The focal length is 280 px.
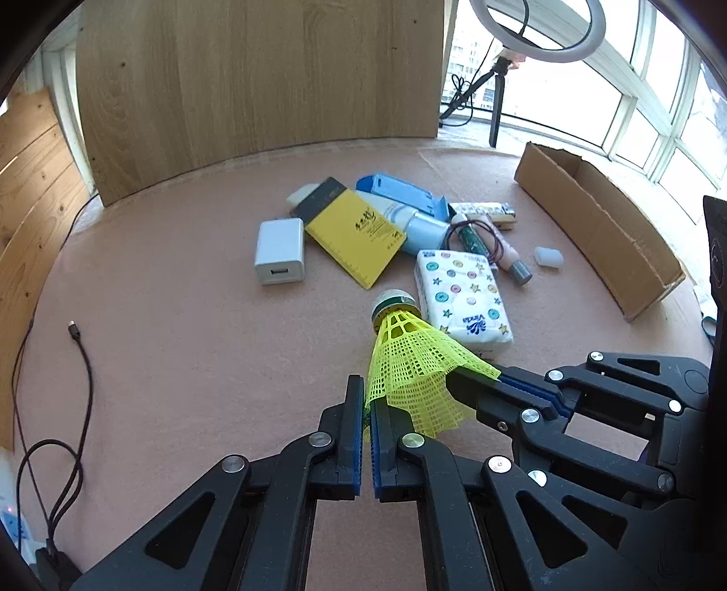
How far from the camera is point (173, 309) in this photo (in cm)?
17.6

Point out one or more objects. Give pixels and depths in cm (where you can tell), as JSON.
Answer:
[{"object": "yellow notepad", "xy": [355, 237], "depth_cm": 20.5}, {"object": "wooden panel", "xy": [259, 68]}, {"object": "neon-yellow plastic shuttlecock", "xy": [408, 358], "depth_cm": 11.9}, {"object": "white charger", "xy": [280, 250], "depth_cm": 18.2}, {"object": "dark cable", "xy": [81, 355]}, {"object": "white cap", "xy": [548, 257], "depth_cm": 22.4}]

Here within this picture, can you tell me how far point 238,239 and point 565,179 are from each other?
364 mm

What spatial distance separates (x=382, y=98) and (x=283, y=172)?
192mm

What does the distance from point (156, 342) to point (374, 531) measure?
7.27 inches

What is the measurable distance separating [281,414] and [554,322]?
0.685 feet

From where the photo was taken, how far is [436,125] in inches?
14.83

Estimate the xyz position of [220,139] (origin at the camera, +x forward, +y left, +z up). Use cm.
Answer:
(29.1, 19.6, 22.9)

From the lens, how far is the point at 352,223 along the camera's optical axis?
0.207 meters

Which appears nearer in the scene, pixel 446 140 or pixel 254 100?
pixel 254 100

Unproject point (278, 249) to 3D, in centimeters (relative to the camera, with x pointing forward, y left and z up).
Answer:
(18.2, 5.9, 4.0)

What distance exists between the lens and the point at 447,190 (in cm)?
28.4

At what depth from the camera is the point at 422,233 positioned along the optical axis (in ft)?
0.654

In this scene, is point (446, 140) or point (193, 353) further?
point (446, 140)

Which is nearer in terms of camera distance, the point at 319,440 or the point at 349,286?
the point at 319,440

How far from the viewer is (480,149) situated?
379 millimetres

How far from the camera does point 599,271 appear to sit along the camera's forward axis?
8.97 inches

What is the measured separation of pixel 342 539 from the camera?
104 mm
